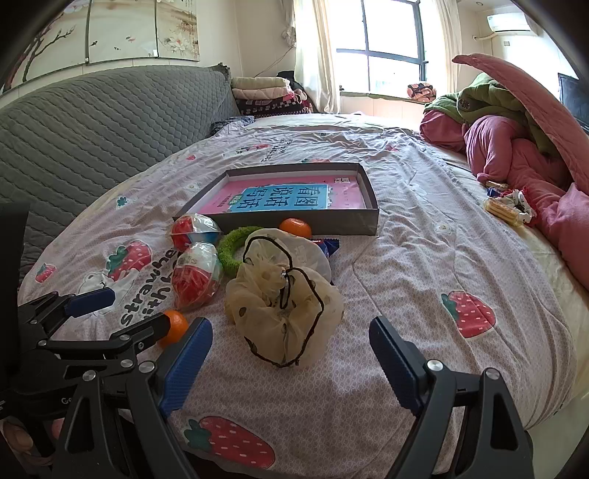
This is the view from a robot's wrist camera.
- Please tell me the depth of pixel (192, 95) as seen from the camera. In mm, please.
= 1055
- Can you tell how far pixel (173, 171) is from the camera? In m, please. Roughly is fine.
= 0.61
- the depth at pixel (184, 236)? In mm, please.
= 257
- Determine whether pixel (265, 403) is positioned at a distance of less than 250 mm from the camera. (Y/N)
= Y.
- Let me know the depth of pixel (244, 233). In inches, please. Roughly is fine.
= 11
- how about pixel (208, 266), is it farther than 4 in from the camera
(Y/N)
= Y.
